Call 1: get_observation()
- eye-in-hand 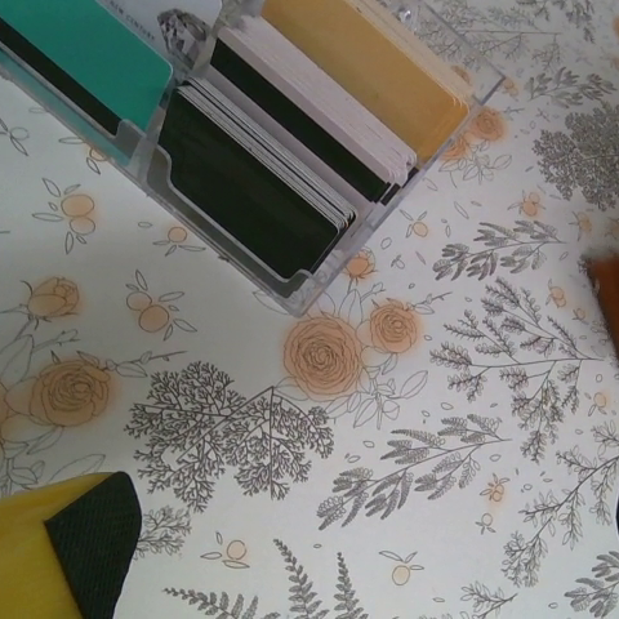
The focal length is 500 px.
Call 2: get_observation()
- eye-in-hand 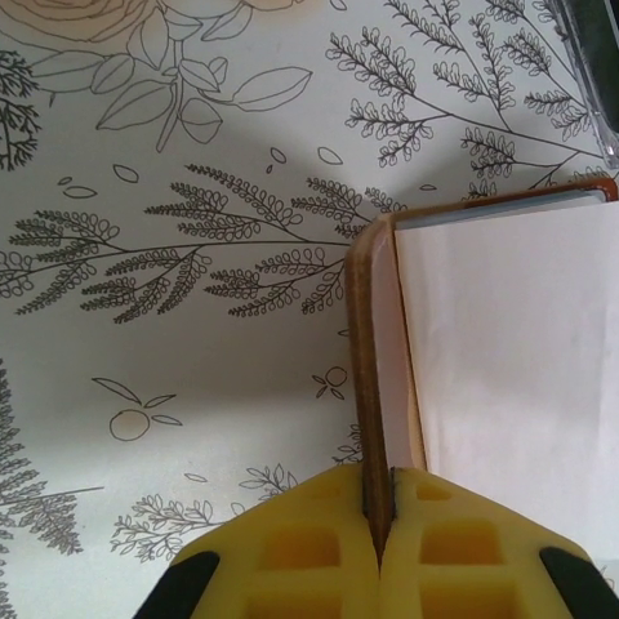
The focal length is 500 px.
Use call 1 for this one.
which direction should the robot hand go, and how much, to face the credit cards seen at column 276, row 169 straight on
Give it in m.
The offset is 0.040 metres to the left and 0.035 metres up.
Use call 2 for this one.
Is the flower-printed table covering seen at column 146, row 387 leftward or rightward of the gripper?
Left, judging by the image.
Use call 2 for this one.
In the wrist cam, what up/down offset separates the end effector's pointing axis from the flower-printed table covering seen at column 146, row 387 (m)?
Jog 0.003 metres up.
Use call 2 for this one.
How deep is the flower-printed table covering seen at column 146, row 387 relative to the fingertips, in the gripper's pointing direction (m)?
Around 0.030 metres to go.
